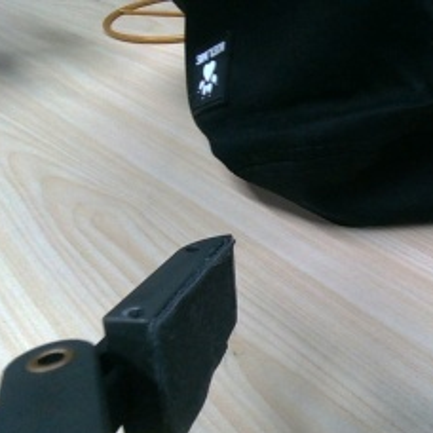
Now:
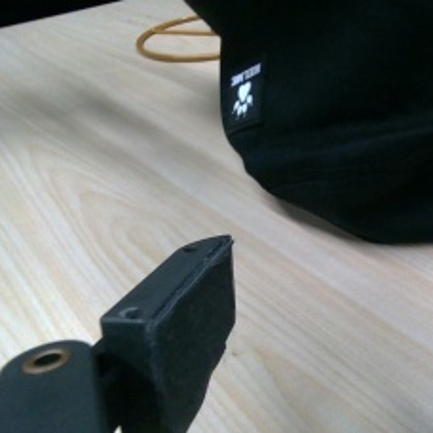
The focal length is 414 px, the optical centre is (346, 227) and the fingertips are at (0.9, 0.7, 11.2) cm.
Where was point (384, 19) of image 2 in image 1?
out of view
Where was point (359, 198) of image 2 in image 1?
[327, 180]
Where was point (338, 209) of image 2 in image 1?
[307, 192]
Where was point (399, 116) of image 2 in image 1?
[366, 95]
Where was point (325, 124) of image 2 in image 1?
[290, 103]
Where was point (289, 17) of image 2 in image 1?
out of view
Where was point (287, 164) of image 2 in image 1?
[254, 145]
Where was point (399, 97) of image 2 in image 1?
[365, 76]
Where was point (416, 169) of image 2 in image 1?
[384, 150]
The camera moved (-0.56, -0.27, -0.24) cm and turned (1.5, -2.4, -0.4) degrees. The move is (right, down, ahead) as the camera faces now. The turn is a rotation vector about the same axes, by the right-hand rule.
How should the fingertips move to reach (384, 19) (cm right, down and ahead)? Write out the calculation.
Same point in image 1: out of view, so can't triangulate
Depth ≈ 14.1 cm
Right of the camera = (x - centre x) × depth / focal length = (384 - 346) × 14.1 / 414 = 1.3 cm
Down from the camera = (y - centre y) × depth / focal length = (19 - 227) × 14.1 / 414 = -7.1 cm
From the fingertips = (right, down, depth) - fingertips = (1.3, -7.1, 14.1) - (0.9, 0.7, 11.2) = (0.4, -7.8, 2.9) cm
If I closed now, would that point be between the fingertips? no
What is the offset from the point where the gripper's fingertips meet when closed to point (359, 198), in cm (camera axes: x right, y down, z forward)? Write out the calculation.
Same point in image 1: (327, 180)
Lens distortion: small
With the camera's turn undone = (327, 180) rotated by (-1.5, 2.4, 0.4) degrees = (345, 191)
Parallax in x = 345 - 359 = -14 px
Pixels from centre = 345 - 346 = -1 px
Depth = (focal length × move right - pixels from centre × move ahead) / parallax = (414 × (-0.56) - (-1) × (-0.24)) / (-14) = (-231.84 - 0.24) / (-14) = -232.08 / (-14) = 16.6 cm
Right of the camera = (x - centre x) × depth / focal length = (359 - 346) × 16.6 / 414 = 0.5 cm
Down from the camera = (y - centre y) × depth / focal length = (198 - 227) × 16.6 / 414 = -1.2 cm
From the fingertips = (right, down, depth) - fingertips = (0.5, -1.2, 16.6) - (0.9, 0.7, 11.2) = (-0.4, -1.9, 5.4) cm
If I closed now, would that point be between the fingertips? no
